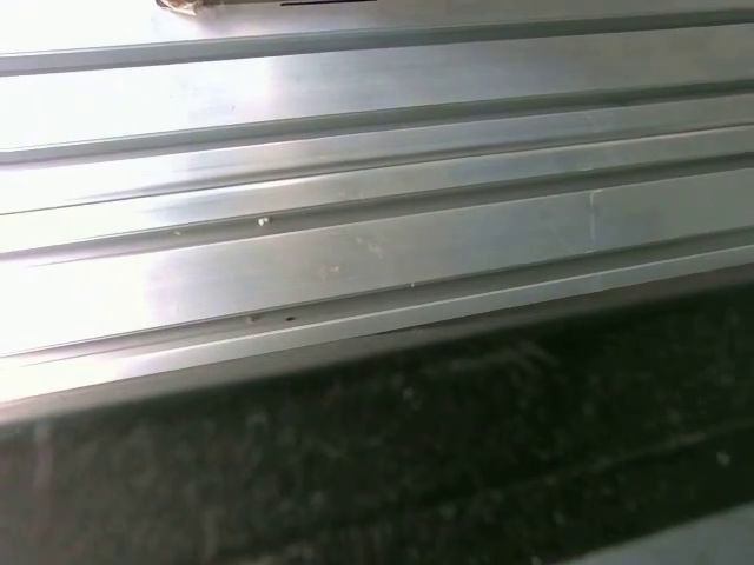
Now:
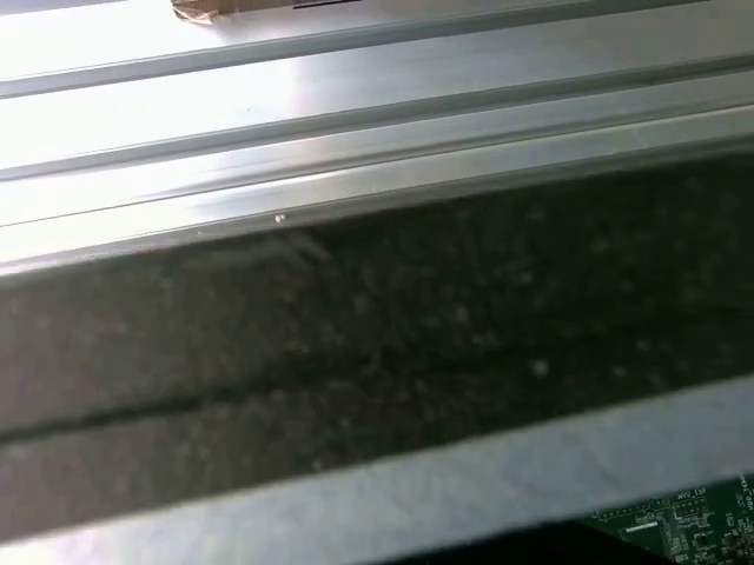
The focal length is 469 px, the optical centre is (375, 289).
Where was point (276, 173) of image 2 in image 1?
[256, 175]
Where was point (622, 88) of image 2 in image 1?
[598, 107]
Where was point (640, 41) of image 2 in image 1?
[615, 62]
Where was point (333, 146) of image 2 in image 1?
[317, 150]
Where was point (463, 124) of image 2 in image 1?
[447, 134]
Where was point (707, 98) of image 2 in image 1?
[674, 121]
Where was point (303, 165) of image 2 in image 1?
[285, 168]
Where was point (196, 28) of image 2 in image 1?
[177, 18]
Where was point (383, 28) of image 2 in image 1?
[369, 32]
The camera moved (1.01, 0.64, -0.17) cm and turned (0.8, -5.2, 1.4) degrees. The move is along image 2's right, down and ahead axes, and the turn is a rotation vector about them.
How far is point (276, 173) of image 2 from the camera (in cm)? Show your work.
Same point in image 1: (256, 175)
Lens distortion: small
Corrected for the turn = (256, 175) rotated by (-0.8, 5.2, -1.4) degrees = (298, 186)
Shift in x = 298 - 276 = 22 px
Pixels from centre = 298 - 375 = -77 px
Depth = (focal length * move right - pixels from centre * move ahead) / shift = (469 * 1.01 - (-77) * (-0.17)) / 22 = (473.69 - 13.09) / 22 = 460.6 / 22 = 20.9 cm
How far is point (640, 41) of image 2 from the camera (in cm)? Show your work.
Same point in image 1: (615, 62)
Lens distortion: small
Corrected for the turn = (615, 62) rotated by (-0.8, 5.2, -1.4) degrees = (664, 52)
Shift in x = 664 - 640 = 24 px
Pixels from centre = 664 - 375 = 289 px
Depth = (focal length * move right - pixels from centre * move ahead) / shift = (469 * 1.01 - 289 * (-0.17)) / 24 = (473.69 - (-49.13)) / 24 = 522.82 / 24 = 21.8 cm
